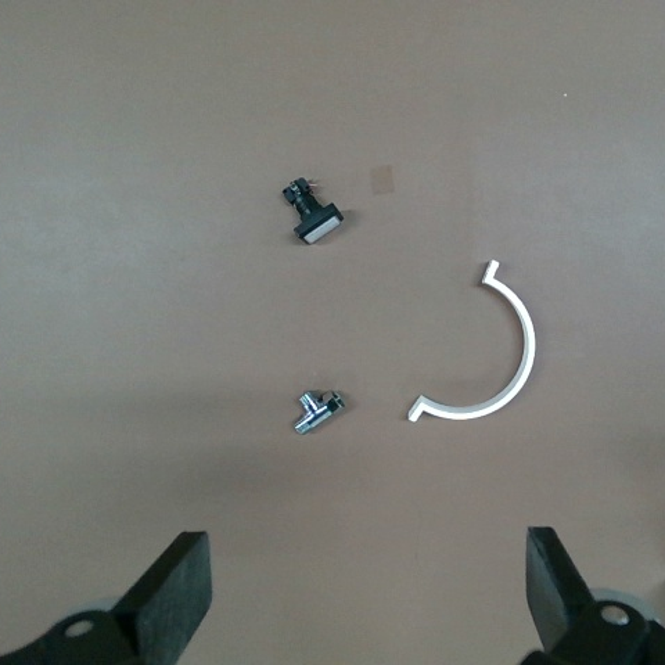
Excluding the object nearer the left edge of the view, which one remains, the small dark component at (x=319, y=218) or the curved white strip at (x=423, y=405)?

the curved white strip

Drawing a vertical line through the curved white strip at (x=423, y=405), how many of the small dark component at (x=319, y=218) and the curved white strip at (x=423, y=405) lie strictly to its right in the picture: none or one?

none

